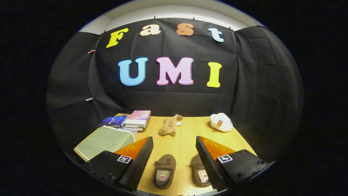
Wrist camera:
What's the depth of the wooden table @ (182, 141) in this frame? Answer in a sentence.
Measured from the camera, the wooden table @ (182, 141) is 51.1 cm away.
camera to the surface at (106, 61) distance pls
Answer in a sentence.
The distance from the camera to the surface at (106, 61) is 70.0 cm.
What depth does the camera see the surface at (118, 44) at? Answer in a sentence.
The z-distance from the camera to the surface at (118, 44) is 64.6 cm.
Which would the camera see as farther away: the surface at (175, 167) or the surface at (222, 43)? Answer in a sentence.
In terms of distance to the camera, between the surface at (175, 167) and the surface at (222, 43) the larger belongs to the surface at (222, 43).
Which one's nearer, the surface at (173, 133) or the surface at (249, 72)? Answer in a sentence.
Checking the surface at (173, 133) against the surface at (249, 72), the one with less depth is the surface at (173, 133).
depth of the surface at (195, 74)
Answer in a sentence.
Seen from the camera, the surface at (195, 74) lies at a depth of 82.1 cm.
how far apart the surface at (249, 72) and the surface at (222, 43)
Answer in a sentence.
Going straight from the surface at (249, 72) to the surface at (222, 43) covers 49.8 cm.
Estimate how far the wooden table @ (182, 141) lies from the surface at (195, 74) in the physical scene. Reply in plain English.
Straight-line distance, the surface at (195, 74) to the wooden table @ (182, 141): 69.2 cm.
